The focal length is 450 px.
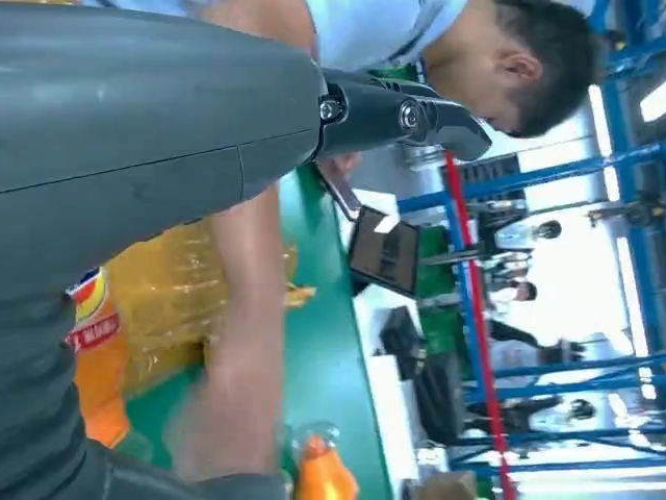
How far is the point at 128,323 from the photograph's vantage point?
0.38 m

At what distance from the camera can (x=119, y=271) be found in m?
0.38

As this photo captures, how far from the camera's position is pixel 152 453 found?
380 mm

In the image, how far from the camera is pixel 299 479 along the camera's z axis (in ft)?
1.83

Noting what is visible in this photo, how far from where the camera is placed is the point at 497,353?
8.491ft
